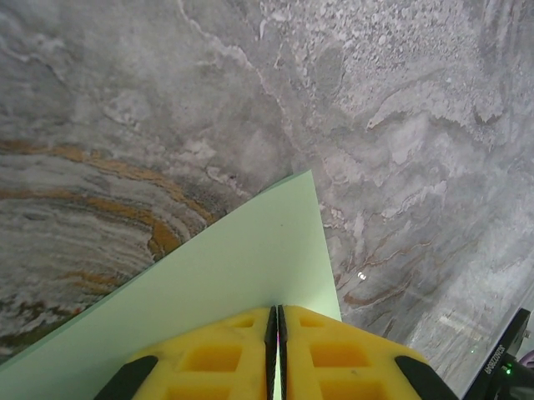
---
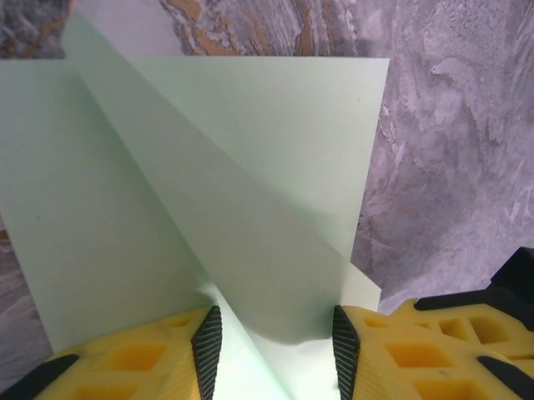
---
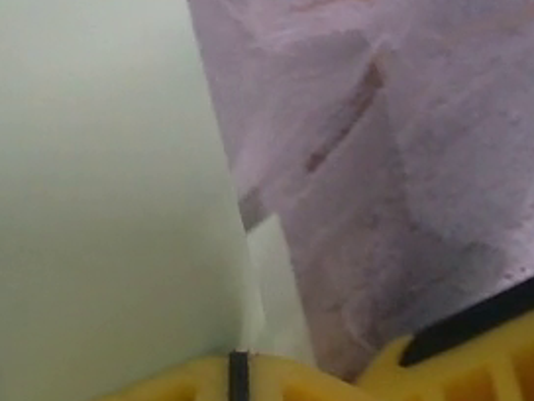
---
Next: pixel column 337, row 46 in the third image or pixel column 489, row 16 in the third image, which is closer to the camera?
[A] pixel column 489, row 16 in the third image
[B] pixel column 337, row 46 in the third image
B
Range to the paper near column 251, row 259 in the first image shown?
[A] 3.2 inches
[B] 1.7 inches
A
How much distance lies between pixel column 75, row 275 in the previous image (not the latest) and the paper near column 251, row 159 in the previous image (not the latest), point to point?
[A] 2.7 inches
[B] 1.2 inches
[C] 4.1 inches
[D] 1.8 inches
D
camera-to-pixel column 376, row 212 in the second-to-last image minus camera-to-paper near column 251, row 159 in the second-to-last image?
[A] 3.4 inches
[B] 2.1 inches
B
